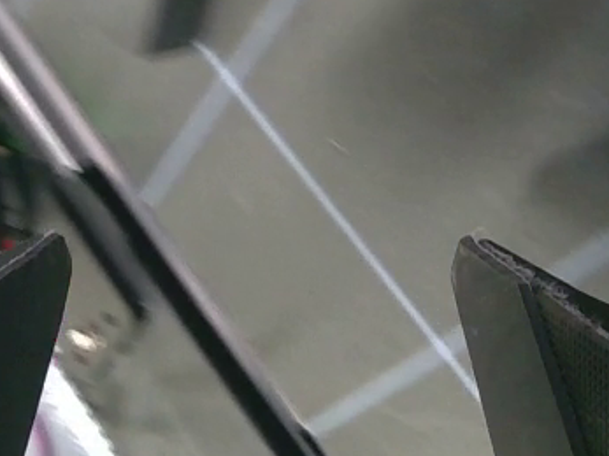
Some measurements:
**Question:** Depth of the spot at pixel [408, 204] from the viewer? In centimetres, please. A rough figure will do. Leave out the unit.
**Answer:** 19

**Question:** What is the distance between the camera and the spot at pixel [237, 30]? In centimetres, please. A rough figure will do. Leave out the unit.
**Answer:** 21

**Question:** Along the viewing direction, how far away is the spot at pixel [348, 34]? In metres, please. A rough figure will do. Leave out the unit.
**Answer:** 0.18

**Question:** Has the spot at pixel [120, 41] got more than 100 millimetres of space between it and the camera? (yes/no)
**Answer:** Yes.

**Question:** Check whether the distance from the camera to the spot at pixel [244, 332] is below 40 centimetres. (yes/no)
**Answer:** Yes.

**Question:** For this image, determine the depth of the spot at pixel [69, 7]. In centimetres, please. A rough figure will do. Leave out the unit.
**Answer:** 21

